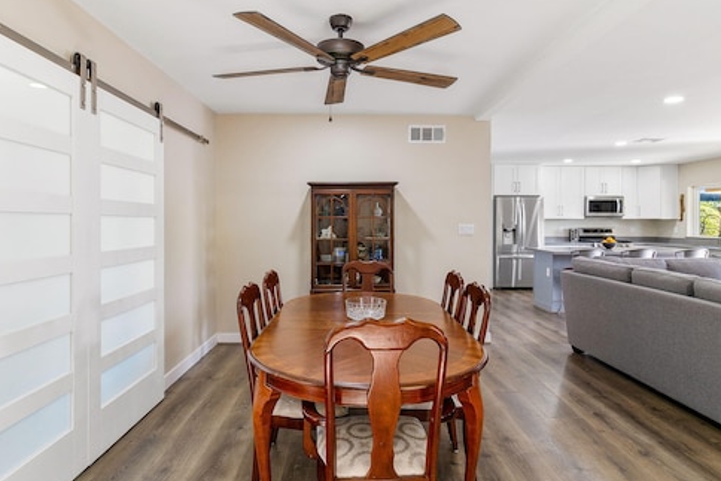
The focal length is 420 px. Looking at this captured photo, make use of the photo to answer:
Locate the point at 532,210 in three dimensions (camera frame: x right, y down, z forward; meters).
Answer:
(3.08, -0.54, 7.67)

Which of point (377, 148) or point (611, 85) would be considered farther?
point (377, 148)

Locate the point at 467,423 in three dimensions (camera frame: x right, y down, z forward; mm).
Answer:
(418, 720, 1687)

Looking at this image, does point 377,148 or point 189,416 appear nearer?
point 189,416

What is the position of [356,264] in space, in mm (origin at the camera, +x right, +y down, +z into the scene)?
(-33, 195, 3508)

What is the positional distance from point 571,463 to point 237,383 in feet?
7.88

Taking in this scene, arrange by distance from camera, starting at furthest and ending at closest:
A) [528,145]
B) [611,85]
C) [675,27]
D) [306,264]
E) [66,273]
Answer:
[528,145] > [306,264] > [611,85] > [675,27] > [66,273]

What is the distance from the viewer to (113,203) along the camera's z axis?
2485 mm

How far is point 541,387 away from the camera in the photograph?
3.36 m

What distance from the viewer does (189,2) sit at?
2.25m

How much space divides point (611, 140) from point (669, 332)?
3.71 meters

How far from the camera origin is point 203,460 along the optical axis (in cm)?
232

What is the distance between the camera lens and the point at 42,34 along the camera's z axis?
2.00 m

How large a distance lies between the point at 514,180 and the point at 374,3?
626cm

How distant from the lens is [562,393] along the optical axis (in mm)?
3243

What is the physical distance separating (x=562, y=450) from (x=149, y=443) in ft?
7.87

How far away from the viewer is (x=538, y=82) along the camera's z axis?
10.9ft

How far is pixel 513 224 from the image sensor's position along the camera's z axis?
25.1ft

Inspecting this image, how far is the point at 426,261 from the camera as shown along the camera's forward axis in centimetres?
461

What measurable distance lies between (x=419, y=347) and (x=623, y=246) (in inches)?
291

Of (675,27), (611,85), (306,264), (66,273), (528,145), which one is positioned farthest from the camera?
(528,145)

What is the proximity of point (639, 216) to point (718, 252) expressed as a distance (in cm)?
177

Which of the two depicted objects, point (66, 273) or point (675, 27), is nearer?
point (66, 273)
